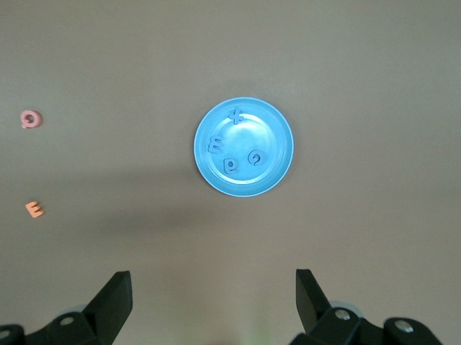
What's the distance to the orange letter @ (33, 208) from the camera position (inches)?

The camera is 22.4 inches from the orange letter @ (33, 208).

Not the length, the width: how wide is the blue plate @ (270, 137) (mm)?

About 197 millimetres.

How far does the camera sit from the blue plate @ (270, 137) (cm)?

Close to 56.6 centimetres.

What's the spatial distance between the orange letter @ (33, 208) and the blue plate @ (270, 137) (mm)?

Somewhere around 508 millimetres.

